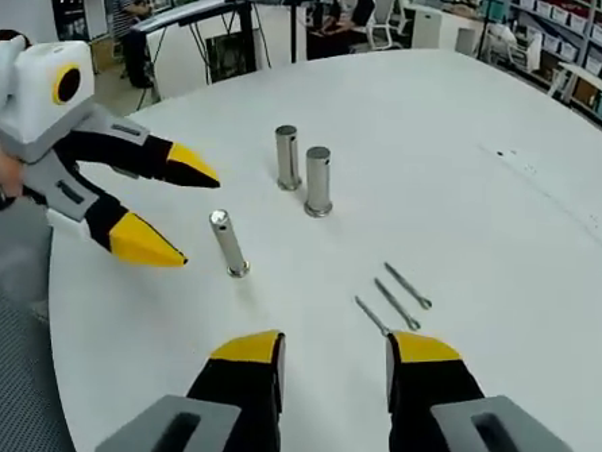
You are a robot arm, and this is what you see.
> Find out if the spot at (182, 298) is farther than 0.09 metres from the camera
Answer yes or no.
Yes.
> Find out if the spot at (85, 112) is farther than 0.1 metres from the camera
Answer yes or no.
Yes.
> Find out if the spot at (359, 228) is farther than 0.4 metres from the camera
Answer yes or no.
No.
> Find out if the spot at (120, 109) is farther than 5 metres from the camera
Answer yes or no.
No.
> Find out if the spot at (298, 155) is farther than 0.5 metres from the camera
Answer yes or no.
No.
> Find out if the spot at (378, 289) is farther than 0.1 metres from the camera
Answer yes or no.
Yes.
